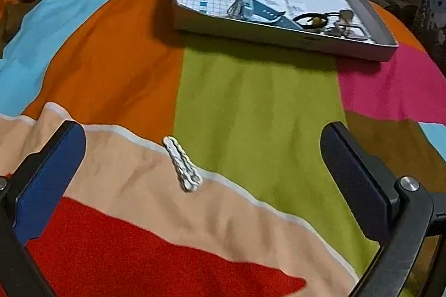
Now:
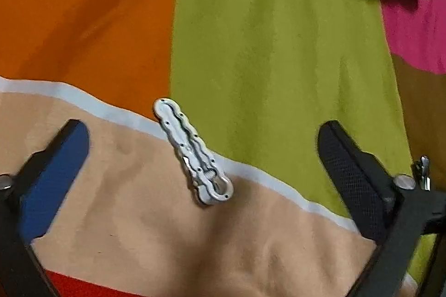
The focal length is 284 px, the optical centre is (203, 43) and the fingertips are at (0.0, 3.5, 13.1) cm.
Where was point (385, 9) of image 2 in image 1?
[341, 78]
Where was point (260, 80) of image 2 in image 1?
[228, 129]
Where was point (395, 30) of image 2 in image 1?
[351, 92]
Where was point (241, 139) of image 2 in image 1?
[212, 160]
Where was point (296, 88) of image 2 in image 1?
[253, 135]
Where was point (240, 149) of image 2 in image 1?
[211, 165]
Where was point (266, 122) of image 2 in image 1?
[230, 152]
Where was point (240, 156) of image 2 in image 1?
[211, 168]
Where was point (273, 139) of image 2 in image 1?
[234, 162]
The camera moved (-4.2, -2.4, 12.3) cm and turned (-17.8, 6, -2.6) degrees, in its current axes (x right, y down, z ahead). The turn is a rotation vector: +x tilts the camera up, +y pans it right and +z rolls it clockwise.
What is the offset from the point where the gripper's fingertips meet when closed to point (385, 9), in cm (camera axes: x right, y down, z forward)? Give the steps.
Match in image 1: (341, 78)
Lens distortion: too large to triangulate
Depth by eye ≈ 26.0 cm
Right of the camera ≈ 19.7 cm
Down from the camera ≈ -3.6 cm
Offset = (right, down, depth) - fingertips = (19.7, -3.6, 26.0) - (0.0, 3.5, 13.1) = (19.7, -7.1, 12.9) cm
Would closing now pinch that exact spot? no
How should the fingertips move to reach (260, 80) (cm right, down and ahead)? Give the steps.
Match in image 1: (228, 129)
Lens distortion: small
Corrected for the turn = (228, 129) rotated by (17.8, -6, 2.6) degrees = (196, 38)
Disparity in x = 196 - 260 = -64 px
Pixels from centre = 196 - 203 = -7 px
Depth = (focal length · move right - pixels from centre · move ahead) / disparity = (284 · (-4.2) - (-7) · 12.3) / (-64) = (-1192.8 - (-86.1)) / (-64) = -1106.7 / (-64) = 17.3 cm
Right of the camera ≈ 3.6 cm
Down from the camera ≈ 2.3 cm
Offset = (right, down, depth) - fingertips = (3.6, 2.3, 17.3) - (0.0, 3.5, 13.1) = (3.6, -1.2, 4.2) cm
Would closing now pinch that exact spot? no
